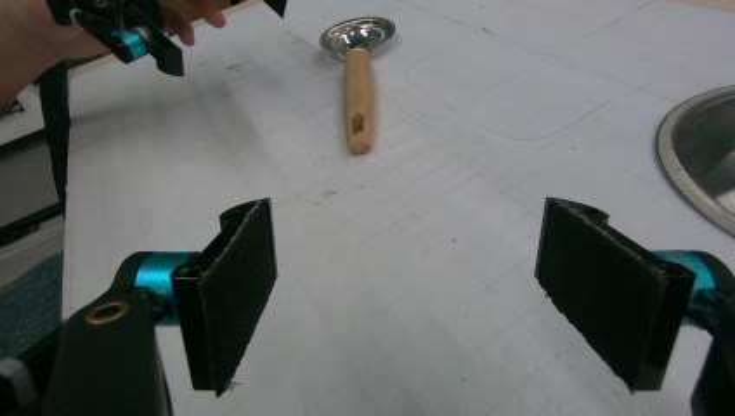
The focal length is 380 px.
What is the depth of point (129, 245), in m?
0.238
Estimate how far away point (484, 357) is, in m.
0.152
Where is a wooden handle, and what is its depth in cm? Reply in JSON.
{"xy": [357, 71], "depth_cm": 29.9}
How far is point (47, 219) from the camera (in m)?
1.372
